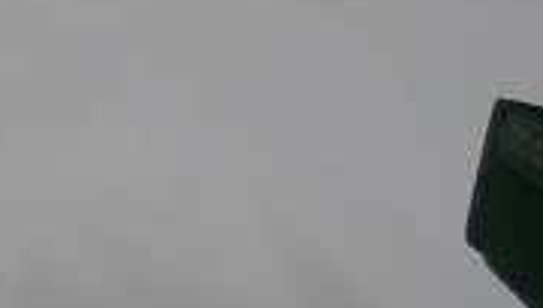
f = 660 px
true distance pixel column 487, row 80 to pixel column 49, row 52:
0.201 m
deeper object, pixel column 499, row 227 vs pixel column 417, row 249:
Pixel column 417, row 249
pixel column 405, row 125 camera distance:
0.290 m
